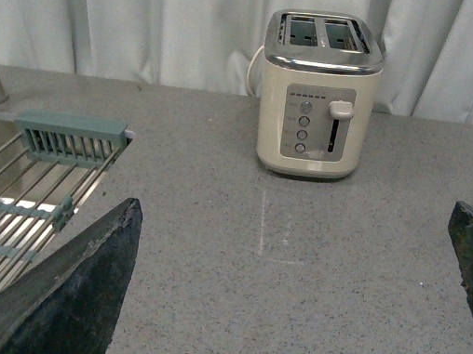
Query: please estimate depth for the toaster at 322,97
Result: Roughly 45.1cm from the viewpoint.
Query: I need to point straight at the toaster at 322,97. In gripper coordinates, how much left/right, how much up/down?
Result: Shift 6.9cm right and 10.9cm down.
